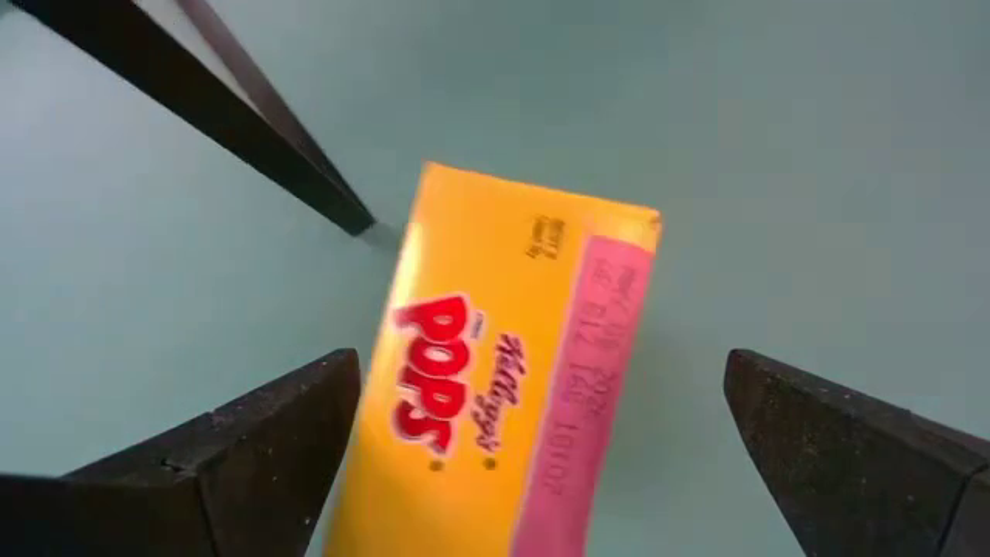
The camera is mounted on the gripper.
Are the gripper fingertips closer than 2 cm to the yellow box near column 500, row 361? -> no
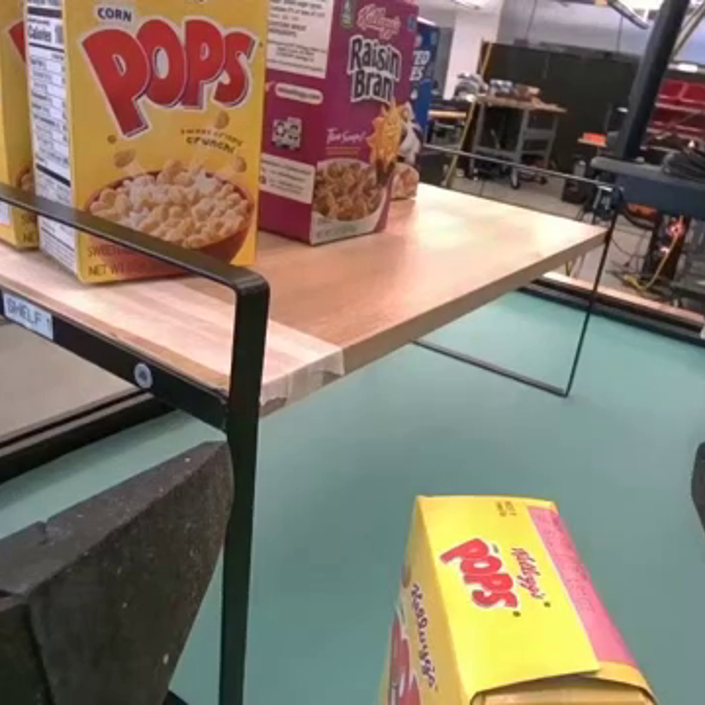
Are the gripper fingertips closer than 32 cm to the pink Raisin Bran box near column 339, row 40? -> yes
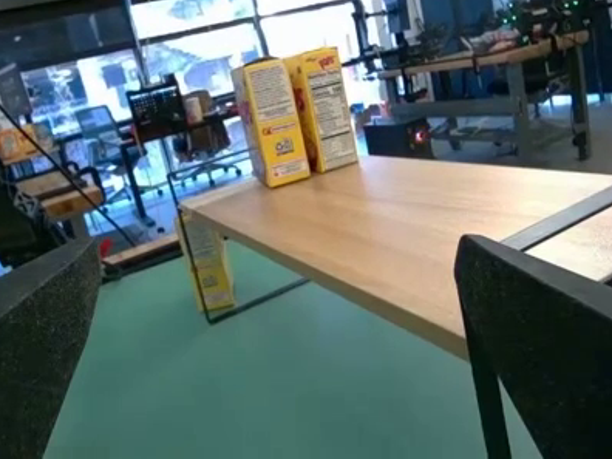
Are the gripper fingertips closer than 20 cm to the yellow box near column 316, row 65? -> no
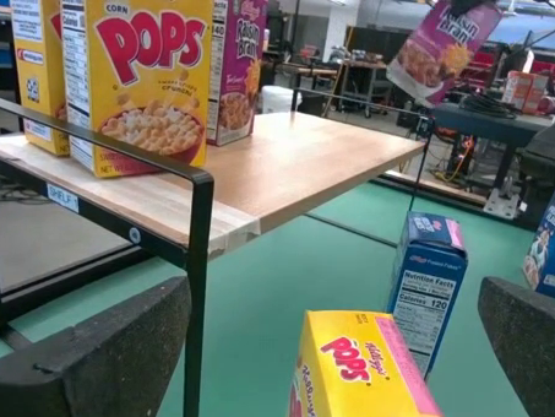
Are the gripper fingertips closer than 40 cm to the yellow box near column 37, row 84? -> yes
